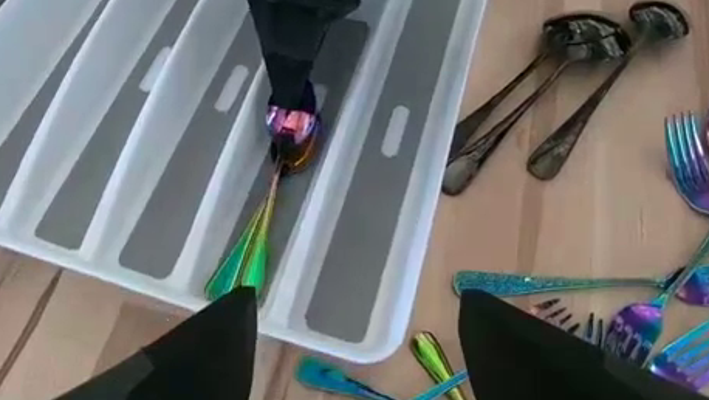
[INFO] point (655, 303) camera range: 30cm
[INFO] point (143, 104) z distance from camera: 34cm
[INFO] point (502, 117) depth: 35cm
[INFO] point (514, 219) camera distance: 32cm
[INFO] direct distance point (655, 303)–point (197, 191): 28cm
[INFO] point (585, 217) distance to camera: 32cm
